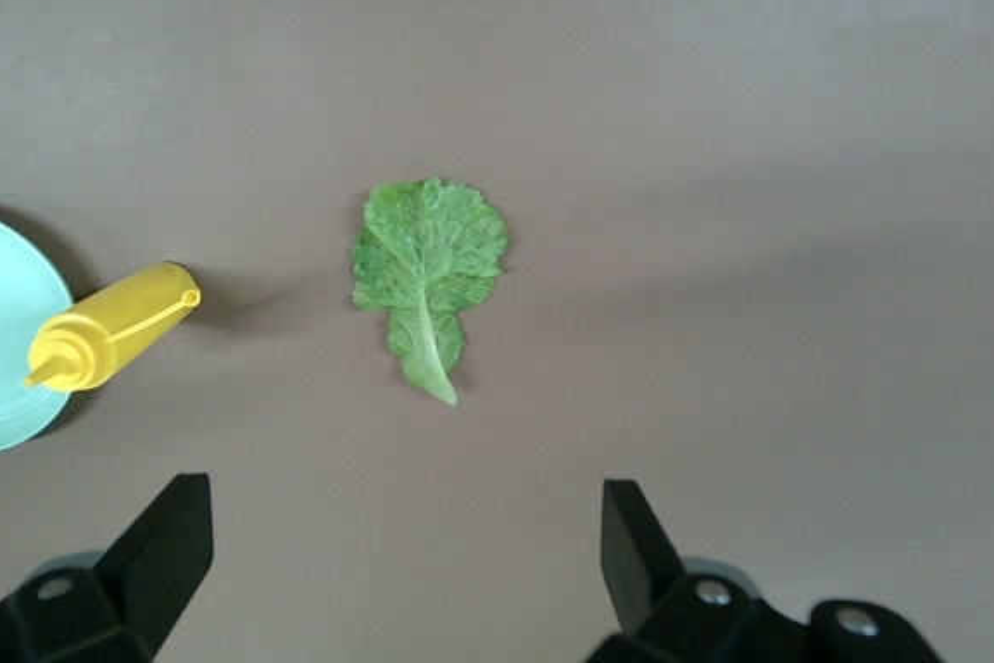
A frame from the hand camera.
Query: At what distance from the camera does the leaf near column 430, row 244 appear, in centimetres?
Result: 50.1 cm.
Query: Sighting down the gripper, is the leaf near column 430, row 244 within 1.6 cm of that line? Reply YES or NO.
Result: NO.
